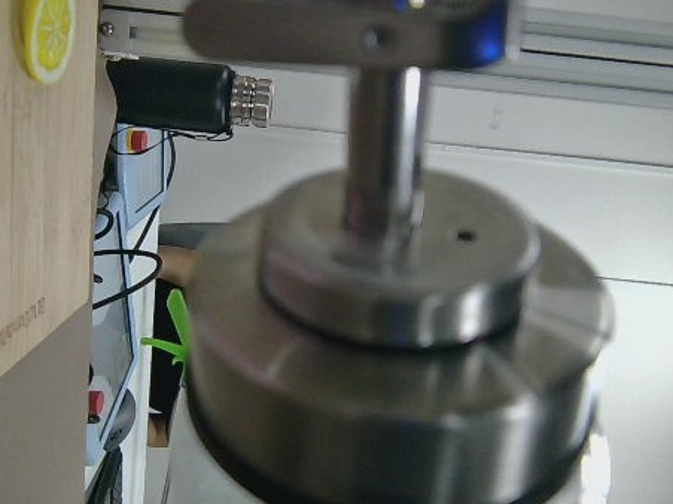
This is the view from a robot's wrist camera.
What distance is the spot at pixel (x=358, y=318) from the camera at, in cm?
15.2 cm.
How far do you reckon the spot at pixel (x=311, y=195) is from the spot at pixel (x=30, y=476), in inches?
15.2 in.
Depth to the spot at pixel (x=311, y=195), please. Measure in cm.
19.0 cm.
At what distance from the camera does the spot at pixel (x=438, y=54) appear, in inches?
5.4 in.
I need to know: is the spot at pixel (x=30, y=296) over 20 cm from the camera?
Yes.
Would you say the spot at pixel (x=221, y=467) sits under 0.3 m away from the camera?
Yes.
